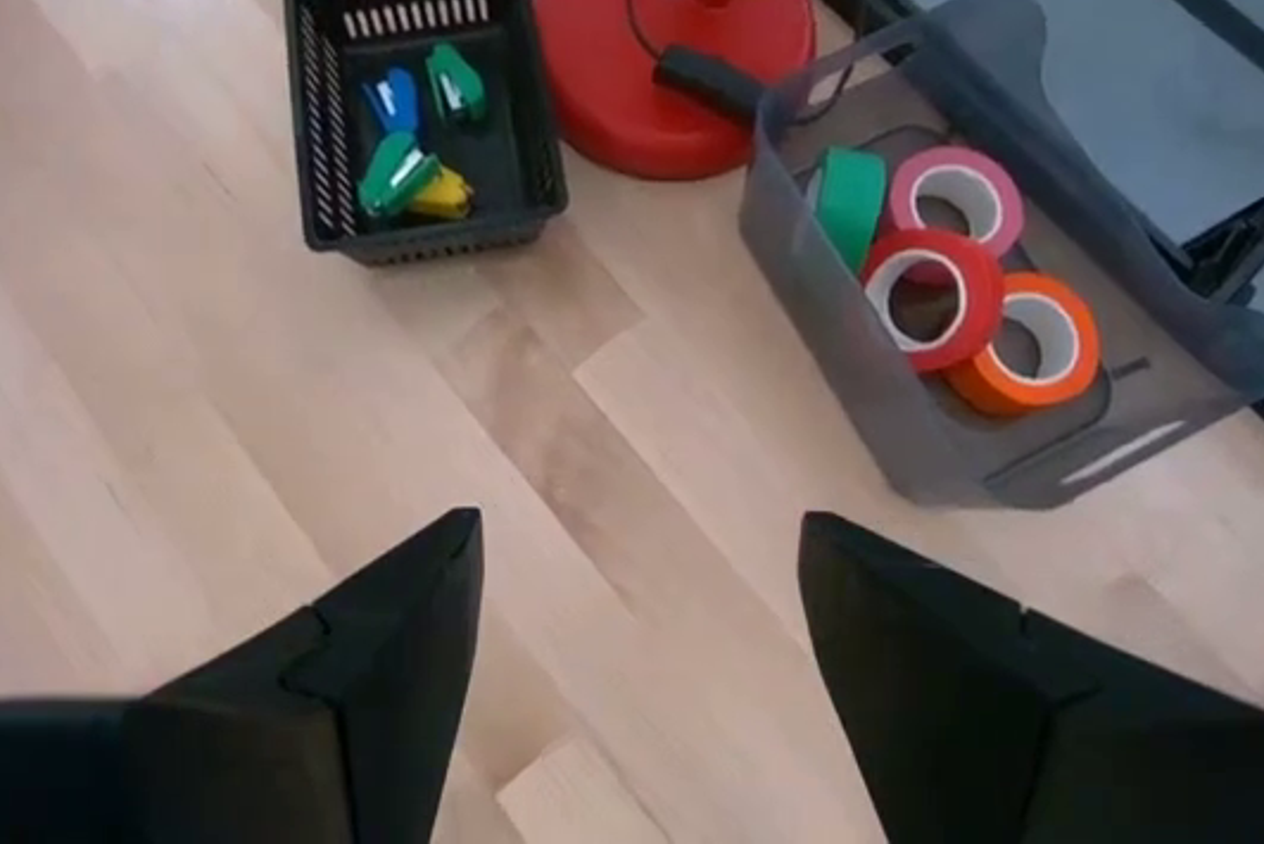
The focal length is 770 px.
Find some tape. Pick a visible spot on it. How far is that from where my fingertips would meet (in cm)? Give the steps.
Where the fingertips would meet: pixel (652, 544), depth ~ 10.9 cm
Tape: pixel (930, 250), depth ~ 32.7 cm
Forward = object depth - fingertip depth = 32.7 - 10.9 = 21.8 cm
Right of the fingertips ~ 13.9 cm
Down from the fingertips ~ -8.7 cm
Total distance = sqrt(forward**2 + right**2 + down**2) = sqrt(21.8**2 + 13.9**2 + (-8.7)**2) = 27.3 cm
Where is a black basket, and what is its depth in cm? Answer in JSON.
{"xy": [367, 32], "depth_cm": 39.8}
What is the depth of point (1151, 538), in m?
0.35
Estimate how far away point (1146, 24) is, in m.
1.43
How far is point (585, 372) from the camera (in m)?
0.37
